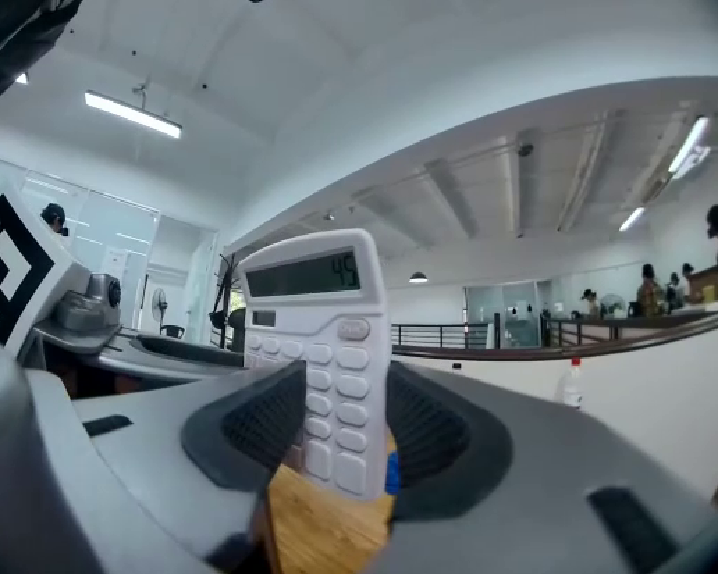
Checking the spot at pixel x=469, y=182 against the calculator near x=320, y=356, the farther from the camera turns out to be the spot at pixel x=469, y=182.
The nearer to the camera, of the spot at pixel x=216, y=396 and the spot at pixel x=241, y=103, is the spot at pixel x=216, y=396.
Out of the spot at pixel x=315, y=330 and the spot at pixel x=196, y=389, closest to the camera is the spot at pixel x=196, y=389.
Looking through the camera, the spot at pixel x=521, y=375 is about 60.6 centimeters away.
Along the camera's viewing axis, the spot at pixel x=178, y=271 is 389.5 centimeters out.
